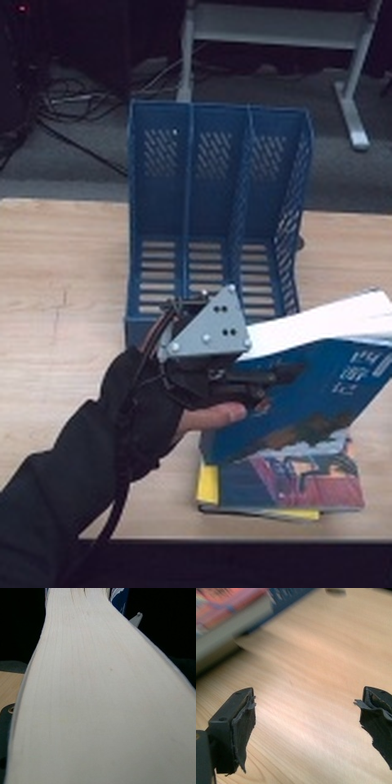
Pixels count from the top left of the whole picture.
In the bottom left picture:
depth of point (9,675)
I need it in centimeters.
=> 56.9 cm
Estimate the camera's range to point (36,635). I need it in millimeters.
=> 1230 mm
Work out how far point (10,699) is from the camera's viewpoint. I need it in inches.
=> 18.8 in
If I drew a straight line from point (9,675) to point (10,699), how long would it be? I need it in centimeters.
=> 12.7 cm
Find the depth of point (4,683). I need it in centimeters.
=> 53.9 cm
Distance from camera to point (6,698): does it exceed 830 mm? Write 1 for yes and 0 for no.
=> 0
